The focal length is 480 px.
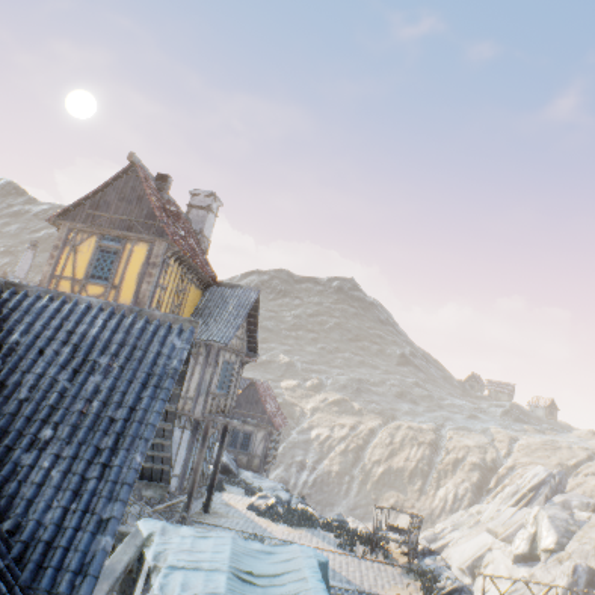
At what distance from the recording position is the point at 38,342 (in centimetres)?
737

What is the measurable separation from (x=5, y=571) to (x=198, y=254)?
1806 cm

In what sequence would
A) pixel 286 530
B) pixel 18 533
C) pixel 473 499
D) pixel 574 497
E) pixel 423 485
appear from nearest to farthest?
pixel 18 533 < pixel 286 530 < pixel 574 497 < pixel 473 499 < pixel 423 485

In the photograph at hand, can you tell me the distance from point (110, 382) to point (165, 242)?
460 inches

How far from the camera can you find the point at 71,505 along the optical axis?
19.2 ft

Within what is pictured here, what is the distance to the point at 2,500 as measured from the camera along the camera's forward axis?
5.74 m

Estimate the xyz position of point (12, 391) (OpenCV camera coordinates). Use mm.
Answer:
(-3635, 1156, 6729)

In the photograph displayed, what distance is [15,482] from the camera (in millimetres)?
5893

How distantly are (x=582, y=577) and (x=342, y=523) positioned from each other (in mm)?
20083

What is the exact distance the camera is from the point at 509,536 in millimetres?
43891

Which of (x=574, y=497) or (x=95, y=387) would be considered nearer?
(x=95, y=387)

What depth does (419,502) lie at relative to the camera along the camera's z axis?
193 feet

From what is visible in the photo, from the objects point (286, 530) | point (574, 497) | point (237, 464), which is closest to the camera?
point (286, 530)

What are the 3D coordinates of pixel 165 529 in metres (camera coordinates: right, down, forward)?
(-2.17, 3.81, 8.88)

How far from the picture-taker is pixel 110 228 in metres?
18.4

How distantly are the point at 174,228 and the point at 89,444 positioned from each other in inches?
550

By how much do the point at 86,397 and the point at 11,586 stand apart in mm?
2234

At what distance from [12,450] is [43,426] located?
15.3 inches

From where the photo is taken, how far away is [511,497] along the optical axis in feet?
162

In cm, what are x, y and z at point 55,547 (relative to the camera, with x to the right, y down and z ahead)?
(-245, 250, 552)

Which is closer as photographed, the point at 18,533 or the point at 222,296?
the point at 18,533

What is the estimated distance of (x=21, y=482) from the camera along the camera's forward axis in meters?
5.93

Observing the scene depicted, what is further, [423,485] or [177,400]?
[423,485]
